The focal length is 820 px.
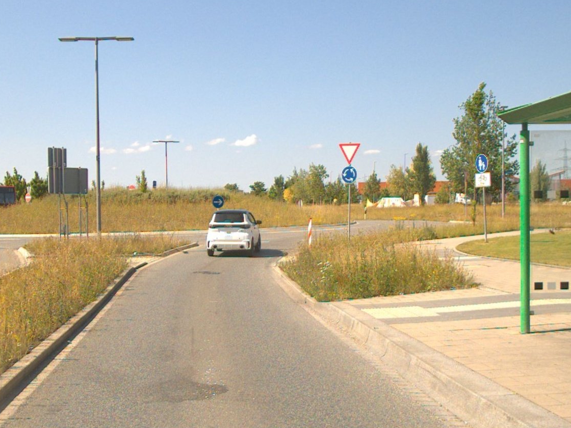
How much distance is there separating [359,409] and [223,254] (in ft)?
67.4

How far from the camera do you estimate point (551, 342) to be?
8829 millimetres

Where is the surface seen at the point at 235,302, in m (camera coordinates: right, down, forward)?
(-0.91, 1.54, 15.01)

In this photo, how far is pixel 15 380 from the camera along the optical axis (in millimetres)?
7133

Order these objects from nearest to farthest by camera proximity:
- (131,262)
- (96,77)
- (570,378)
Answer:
1. (570,378)
2. (131,262)
3. (96,77)

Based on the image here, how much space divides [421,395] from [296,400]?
114 cm

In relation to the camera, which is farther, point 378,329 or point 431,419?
point 378,329

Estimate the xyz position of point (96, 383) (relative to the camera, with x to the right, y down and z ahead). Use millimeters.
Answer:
(-1769, 1517, 7578)

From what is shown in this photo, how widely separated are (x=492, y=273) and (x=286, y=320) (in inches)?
252

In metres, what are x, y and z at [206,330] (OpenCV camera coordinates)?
(-1.11, 1.55, 11.41)

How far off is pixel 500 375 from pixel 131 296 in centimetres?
977

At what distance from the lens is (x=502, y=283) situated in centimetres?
1516

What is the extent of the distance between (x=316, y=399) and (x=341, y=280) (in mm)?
7806

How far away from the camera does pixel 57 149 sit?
93.1 ft

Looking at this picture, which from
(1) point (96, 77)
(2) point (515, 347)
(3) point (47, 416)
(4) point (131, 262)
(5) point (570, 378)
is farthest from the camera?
(1) point (96, 77)

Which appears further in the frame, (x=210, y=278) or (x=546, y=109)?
(x=210, y=278)

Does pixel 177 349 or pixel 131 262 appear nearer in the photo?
pixel 177 349

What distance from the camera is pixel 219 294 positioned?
16675 millimetres

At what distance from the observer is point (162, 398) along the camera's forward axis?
6995mm

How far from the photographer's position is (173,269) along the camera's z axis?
22113 mm

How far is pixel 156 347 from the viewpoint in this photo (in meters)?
9.82

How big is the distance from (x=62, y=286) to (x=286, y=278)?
24.6 feet

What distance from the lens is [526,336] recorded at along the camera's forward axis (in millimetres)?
9316
